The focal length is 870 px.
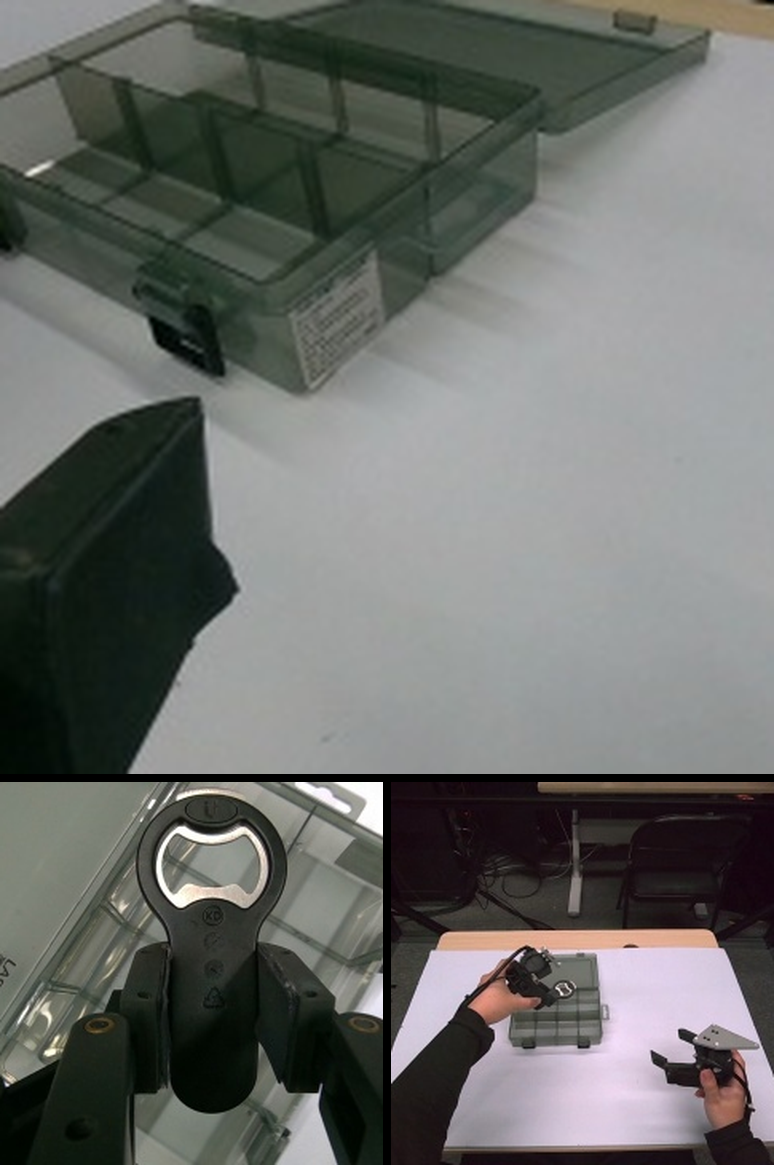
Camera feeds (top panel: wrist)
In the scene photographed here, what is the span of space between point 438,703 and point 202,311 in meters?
0.123

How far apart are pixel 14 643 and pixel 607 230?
0.262 metres

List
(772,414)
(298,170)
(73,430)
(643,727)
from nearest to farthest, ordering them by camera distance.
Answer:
(643,727) < (772,414) < (73,430) < (298,170)

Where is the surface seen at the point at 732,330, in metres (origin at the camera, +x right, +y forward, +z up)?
(0.103, 0.251, 0.017)

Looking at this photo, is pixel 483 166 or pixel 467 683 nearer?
pixel 467 683

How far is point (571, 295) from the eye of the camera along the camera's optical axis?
273 mm

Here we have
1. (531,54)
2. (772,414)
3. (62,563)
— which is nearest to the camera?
(62,563)

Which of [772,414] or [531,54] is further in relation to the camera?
[531,54]

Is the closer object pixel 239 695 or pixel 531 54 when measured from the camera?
pixel 239 695

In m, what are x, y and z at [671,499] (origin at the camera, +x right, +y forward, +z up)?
(0.071, 0.211, -0.028)

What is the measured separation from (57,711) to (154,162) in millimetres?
316

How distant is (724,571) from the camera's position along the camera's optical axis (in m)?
0.194

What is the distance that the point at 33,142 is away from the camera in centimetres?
36.5

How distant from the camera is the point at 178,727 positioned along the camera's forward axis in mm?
186

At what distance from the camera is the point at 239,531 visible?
0.222 meters

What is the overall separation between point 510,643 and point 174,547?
0.120 meters

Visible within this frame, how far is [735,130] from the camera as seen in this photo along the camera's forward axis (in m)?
0.333

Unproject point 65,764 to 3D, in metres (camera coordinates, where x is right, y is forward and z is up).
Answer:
(-0.025, 0.069, -0.029)

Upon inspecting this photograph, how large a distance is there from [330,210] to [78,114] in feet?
0.458

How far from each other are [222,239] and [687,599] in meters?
0.206

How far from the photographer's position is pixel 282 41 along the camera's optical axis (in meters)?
0.361

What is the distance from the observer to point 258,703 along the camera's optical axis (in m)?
0.188

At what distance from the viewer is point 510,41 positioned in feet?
1.349
